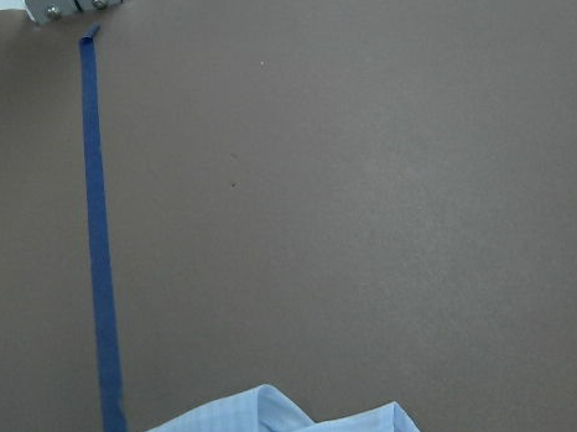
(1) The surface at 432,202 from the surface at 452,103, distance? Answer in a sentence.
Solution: The surface at 452,103 lies at a distance from the surface at 432,202 of about 0.072 m.
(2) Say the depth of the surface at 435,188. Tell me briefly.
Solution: The depth of the surface at 435,188 is 0.291 m.
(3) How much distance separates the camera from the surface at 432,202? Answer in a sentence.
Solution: The camera sees the surface at 432,202 at a depth of 0.286 m.
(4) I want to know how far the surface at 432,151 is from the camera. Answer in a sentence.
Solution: The photo places the surface at 432,151 at a depth of 0.306 m.
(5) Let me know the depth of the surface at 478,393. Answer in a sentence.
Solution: The camera is separated from the surface at 478,393 by 0.227 m.
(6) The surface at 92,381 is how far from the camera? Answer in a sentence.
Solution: The distance between the lens and the surface at 92,381 is 0.254 m.
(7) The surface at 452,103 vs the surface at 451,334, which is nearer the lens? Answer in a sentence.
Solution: Comparing the surface at 452,103 and the surface at 451,334, the smaller distance from the camera belongs to the surface at 451,334.
